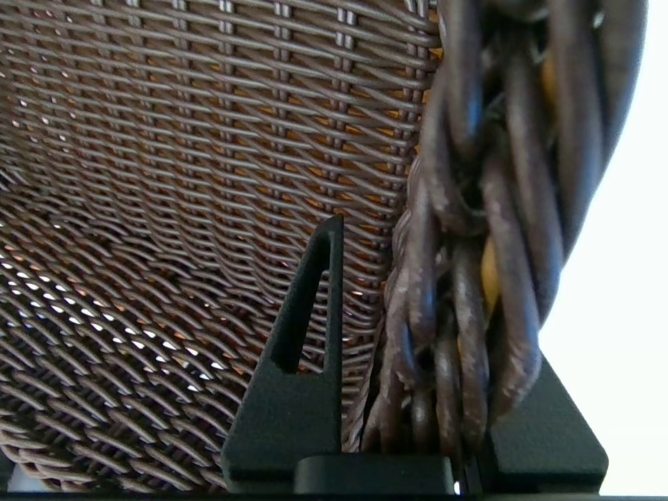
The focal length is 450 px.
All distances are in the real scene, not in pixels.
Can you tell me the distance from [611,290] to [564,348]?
0.148 feet

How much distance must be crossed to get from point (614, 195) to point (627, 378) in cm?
11.1

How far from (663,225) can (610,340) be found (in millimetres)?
72

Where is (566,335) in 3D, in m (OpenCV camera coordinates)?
(0.140, 0.051, 0.267)

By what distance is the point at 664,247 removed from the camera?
23.2 centimetres

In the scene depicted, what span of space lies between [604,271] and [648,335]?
0.147 feet

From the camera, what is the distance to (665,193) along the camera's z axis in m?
0.225

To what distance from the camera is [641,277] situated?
0.790ft

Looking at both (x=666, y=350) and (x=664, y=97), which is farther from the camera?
(x=666, y=350)

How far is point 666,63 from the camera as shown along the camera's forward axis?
0.688 ft

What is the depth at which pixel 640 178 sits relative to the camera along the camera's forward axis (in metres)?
0.227

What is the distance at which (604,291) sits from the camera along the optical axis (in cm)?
25.0

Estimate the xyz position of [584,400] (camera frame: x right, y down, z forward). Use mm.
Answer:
(156, 93, 273)

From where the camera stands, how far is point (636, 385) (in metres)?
0.259

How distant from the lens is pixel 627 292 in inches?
9.67

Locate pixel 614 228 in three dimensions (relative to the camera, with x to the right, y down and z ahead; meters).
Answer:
(0.152, -0.012, 0.239)

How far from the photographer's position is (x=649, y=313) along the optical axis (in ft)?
0.802

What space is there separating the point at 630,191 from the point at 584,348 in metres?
0.096

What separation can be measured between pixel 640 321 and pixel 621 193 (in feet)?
0.245
